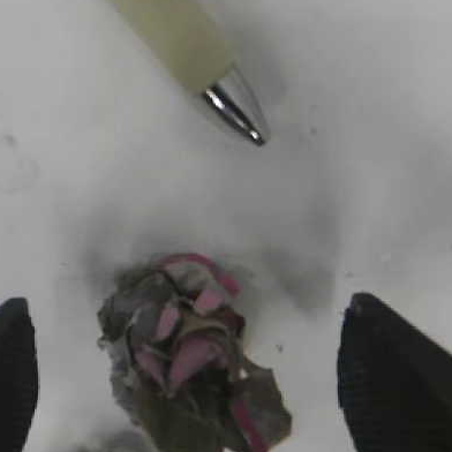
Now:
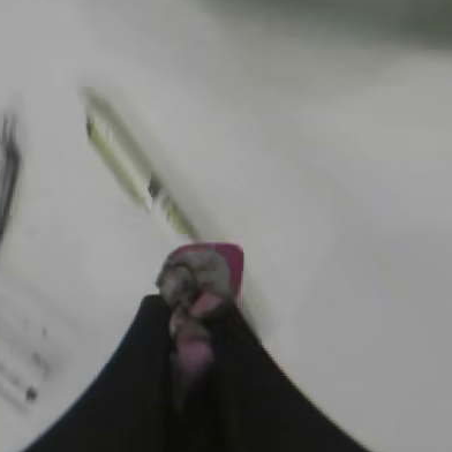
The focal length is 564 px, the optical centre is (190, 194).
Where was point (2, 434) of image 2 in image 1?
out of view
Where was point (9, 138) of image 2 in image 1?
out of view
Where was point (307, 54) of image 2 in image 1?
out of view
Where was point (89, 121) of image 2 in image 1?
out of view
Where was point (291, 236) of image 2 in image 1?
out of view
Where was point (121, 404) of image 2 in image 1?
on the gripper
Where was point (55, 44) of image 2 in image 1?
out of view
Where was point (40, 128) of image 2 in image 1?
out of view
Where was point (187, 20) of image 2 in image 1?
out of view
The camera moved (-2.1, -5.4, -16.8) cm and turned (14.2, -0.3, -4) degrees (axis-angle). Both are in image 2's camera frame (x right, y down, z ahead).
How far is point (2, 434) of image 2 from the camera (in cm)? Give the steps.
In image 1: out of view, so can't triangulate
Depth ≈ 30.1 cm
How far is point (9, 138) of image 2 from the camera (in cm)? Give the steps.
In image 1: out of view, so can't triangulate
Depth ≈ 27.7 cm
